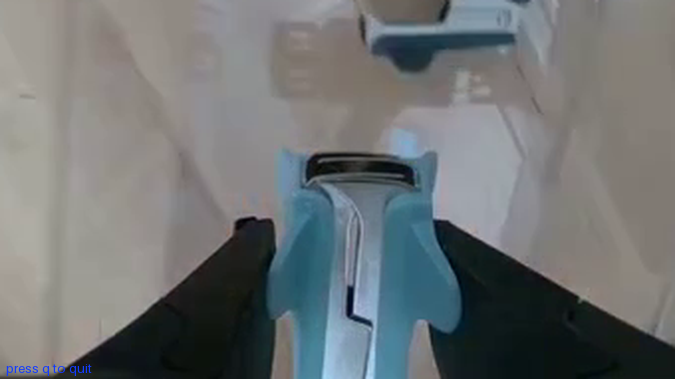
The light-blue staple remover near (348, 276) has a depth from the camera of 10 centimeters.
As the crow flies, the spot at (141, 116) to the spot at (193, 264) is 7 centimeters.
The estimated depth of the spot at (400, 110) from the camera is 25 centimeters.
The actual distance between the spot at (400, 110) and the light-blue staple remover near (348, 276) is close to 15 centimeters.
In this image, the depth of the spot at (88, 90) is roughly 25 centimeters.
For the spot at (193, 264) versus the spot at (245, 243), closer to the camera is the spot at (245, 243).
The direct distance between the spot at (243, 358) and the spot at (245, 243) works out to 2 centimeters.
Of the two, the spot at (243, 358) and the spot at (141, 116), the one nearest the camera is the spot at (243, 358).
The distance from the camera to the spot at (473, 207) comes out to 26 centimeters.
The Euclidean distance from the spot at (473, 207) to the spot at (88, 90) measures 16 centimeters.
